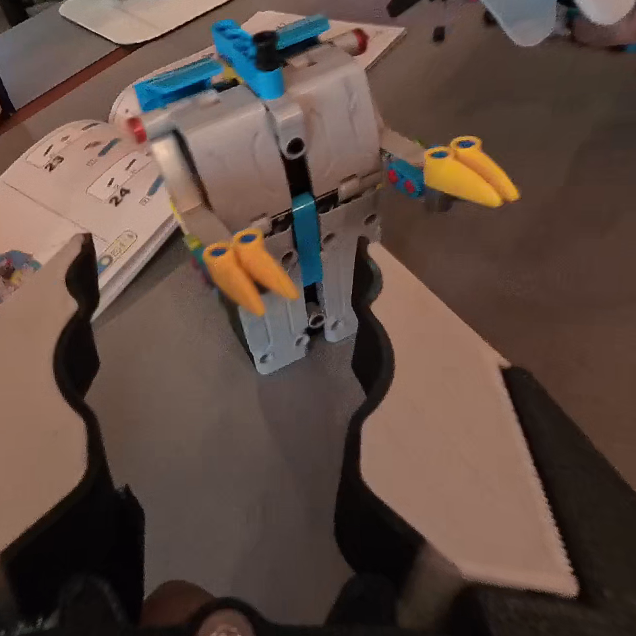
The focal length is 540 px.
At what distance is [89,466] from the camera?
0.070 metres

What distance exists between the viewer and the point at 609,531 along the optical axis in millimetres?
74

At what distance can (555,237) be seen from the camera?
264mm

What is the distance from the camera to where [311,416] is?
0.701ft

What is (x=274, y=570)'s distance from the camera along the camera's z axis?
181 millimetres

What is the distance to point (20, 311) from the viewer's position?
9.5 cm

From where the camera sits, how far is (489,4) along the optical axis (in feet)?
0.795

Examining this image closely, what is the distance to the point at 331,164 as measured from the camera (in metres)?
0.160
